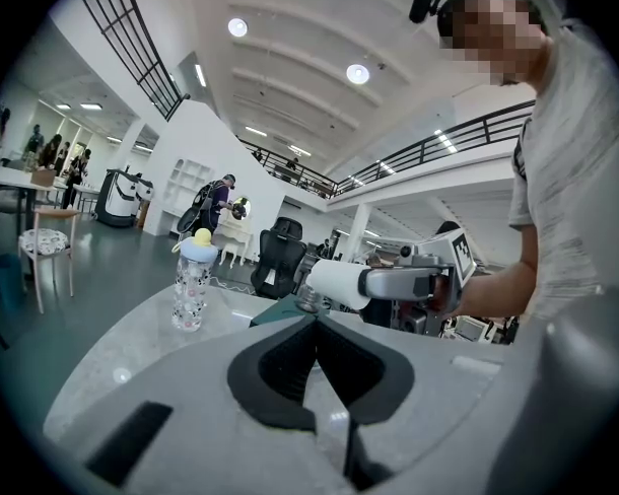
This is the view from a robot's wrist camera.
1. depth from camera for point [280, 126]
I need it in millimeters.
Somewhere near 5190 mm.
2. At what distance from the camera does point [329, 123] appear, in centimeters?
Maybe 479.3 cm.
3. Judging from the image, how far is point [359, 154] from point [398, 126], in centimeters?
About 180.8 cm, straight-line.
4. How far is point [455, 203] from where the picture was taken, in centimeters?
The camera is 219.2 cm from point [455, 203].
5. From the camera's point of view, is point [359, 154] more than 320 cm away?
yes
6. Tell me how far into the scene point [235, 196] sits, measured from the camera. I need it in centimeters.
The camera is 346.3 cm from point [235, 196].
